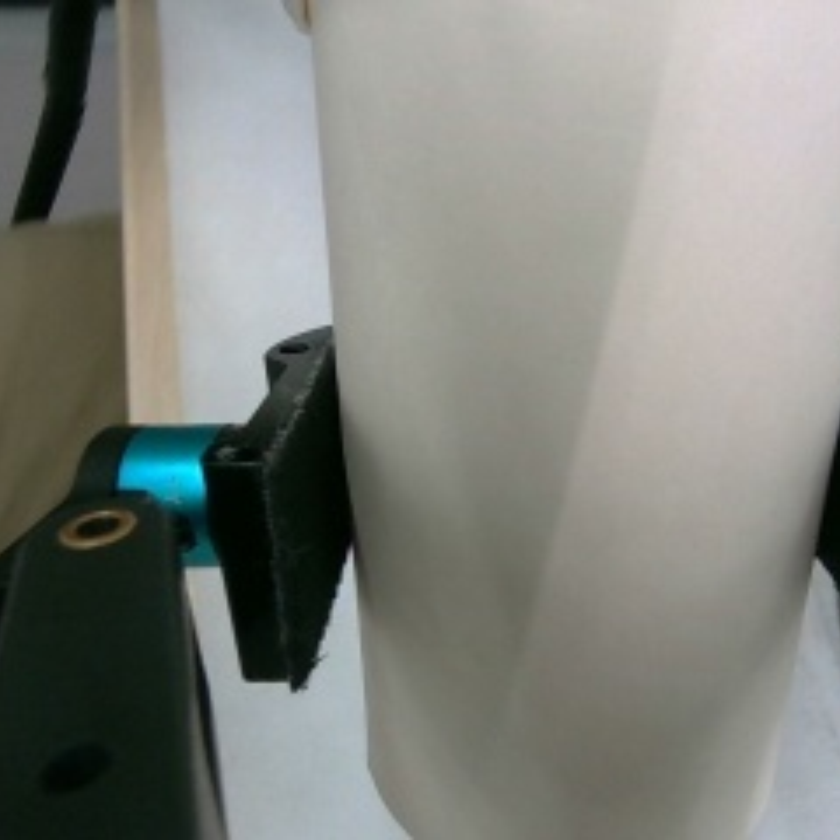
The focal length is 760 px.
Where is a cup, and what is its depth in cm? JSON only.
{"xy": [593, 404], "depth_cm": 6.9}
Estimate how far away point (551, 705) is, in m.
0.08
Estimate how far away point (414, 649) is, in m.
0.09
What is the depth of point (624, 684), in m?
0.08
